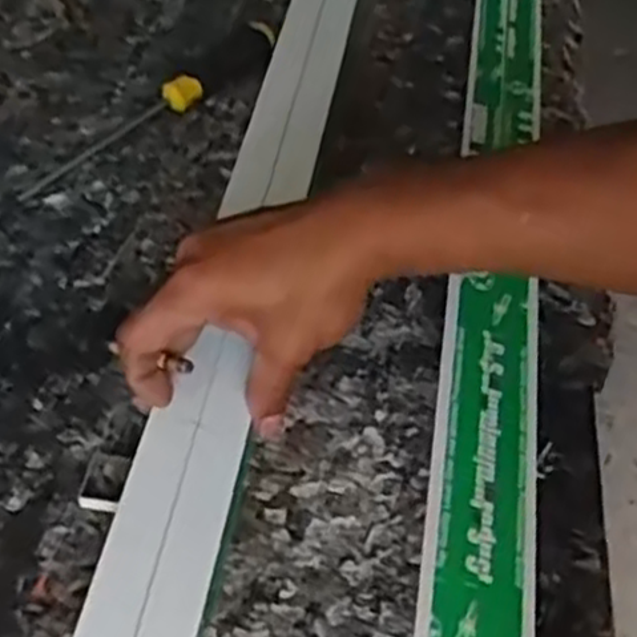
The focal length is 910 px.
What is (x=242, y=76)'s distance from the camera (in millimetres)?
675

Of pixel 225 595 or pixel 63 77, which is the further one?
pixel 63 77

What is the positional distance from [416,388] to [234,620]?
16.0 centimetres

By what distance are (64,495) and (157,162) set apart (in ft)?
0.851

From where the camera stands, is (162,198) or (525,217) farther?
(162,198)

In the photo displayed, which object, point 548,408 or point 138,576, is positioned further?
point 548,408

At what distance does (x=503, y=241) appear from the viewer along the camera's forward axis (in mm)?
394

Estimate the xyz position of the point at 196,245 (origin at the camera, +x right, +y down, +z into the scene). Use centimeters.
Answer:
(-5.6, -3.3, 41.4)

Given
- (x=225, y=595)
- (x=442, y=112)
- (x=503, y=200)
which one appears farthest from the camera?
(x=442, y=112)

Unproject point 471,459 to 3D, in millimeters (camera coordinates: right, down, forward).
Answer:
(74, 68, 442)

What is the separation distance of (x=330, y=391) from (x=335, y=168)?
0.188 m

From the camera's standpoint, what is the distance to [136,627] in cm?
38.6

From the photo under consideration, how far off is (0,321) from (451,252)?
0.275 m

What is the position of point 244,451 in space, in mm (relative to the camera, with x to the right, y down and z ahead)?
(-37, 65, 451)

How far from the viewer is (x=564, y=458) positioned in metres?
0.488

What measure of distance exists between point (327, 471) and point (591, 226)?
184 millimetres

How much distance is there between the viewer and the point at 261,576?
0.430m

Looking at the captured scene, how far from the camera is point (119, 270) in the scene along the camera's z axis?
1.832 feet

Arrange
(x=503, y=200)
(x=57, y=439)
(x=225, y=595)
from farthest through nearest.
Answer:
1. (x=57, y=439)
2. (x=225, y=595)
3. (x=503, y=200)

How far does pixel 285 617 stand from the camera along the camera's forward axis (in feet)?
1.372

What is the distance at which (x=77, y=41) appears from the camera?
2.340ft

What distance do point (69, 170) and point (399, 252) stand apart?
30.1 cm

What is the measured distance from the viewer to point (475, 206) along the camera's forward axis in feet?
1.263
